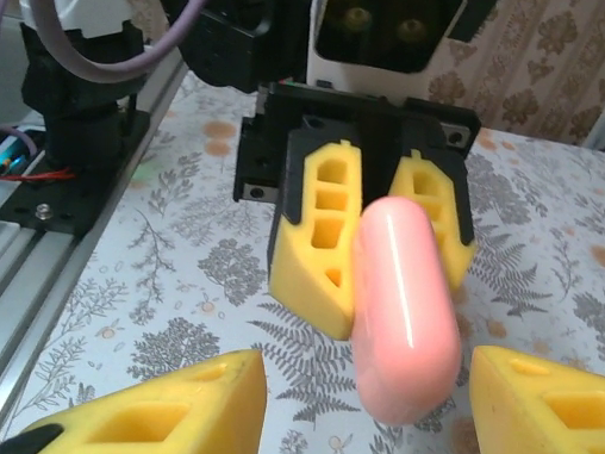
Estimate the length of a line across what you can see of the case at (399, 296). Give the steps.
Physical size: about 6.1 cm
Edge pixels: (386, 197), (416, 421)
Size in the image = sqrt((416 - 386)^2 + (421 - 197)^2) = 226 px
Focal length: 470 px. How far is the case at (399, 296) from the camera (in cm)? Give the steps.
Distance from the camera = focal length * physical size / size in the image = 470 * 6.1 / 226 = 12.7 cm
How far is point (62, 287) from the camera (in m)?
0.355
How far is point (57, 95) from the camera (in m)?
0.372
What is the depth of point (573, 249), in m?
0.559
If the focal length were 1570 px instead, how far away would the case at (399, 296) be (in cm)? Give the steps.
Distance from the camera = focal length * physical size / size in the image = 1570 * 6.1 / 226 = 42.4 cm
